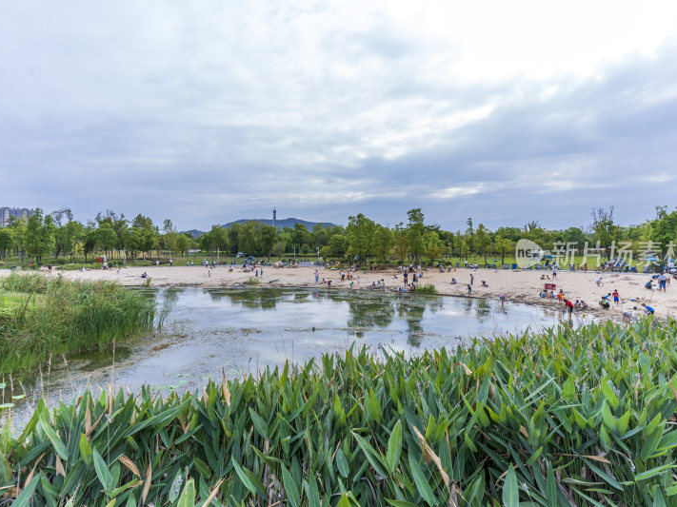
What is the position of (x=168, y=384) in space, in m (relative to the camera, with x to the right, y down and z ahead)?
(-4.40, 3.41, 8.62)

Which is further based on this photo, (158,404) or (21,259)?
(21,259)

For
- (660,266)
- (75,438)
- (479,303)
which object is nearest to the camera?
(75,438)

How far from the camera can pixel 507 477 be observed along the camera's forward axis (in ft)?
4.75

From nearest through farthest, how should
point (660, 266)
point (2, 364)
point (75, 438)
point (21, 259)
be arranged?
point (75, 438) → point (2, 364) → point (660, 266) → point (21, 259)

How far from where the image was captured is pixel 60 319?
1010cm

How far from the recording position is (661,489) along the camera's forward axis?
4.78 ft

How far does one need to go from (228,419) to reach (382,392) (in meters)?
1.09

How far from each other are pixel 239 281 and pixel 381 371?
1411 inches

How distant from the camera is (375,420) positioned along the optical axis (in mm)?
2154

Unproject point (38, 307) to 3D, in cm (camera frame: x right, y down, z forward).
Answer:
(-860, 157, 966)

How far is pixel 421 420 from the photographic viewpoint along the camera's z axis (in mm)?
1982

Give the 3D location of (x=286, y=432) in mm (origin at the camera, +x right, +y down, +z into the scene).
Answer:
(-321, 1108, 2042)

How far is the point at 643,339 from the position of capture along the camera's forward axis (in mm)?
3969

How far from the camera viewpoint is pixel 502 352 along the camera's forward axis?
3.31 m

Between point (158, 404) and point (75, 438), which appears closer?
point (75, 438)

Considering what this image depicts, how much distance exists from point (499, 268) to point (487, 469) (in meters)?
56.2

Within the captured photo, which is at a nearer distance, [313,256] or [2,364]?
[2,364]

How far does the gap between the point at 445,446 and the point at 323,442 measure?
2.31 feet

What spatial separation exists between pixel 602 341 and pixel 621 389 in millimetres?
1487

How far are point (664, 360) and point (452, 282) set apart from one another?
98.9ft

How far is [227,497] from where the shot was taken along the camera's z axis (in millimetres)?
1674

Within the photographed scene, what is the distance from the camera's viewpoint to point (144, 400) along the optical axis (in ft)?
7.76
